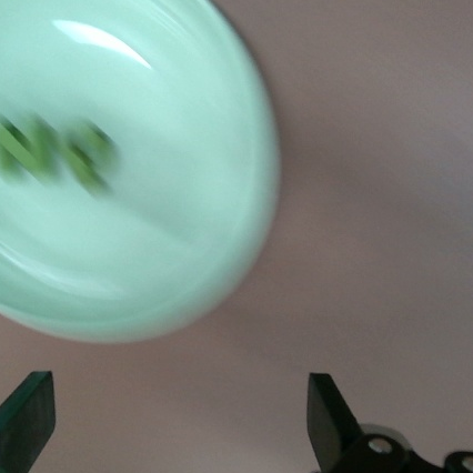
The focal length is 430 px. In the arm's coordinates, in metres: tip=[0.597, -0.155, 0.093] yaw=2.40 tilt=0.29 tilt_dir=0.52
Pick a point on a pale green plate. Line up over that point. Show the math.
Pale green plate: at (117, 46)
Going straight down, the gripper lands at: (204, 280)
Offset right in the picture: about -0.038 m
Offset up in the picture: about 0.129 m
Picture right, in the arm's axes = (cos(yaw), sin(yaw)) = (cos(2.40), sin(2.40)) = (-0.737, 0.675)
Picture up, in the arm's axes = (-sin(yaw), cos(yaw)) = (-0.675, -0.737)
Move = offset right * picture right + offset up * picture up = -0.038 * (-0.737, 0.675) + 0.129 * (-0.675, -0.737) = (-0.059, -0.121) m
Goal = tip + move = (0.597, -0.155) + (-0.059, -0.121) = (0.538, -0.276) m
Distance to move = sqrt((-0.059)^2 + (-0.121)^2) = 0.135 m
Already lined up (within 0.02 m)? 0.135 >= 0.02, so no
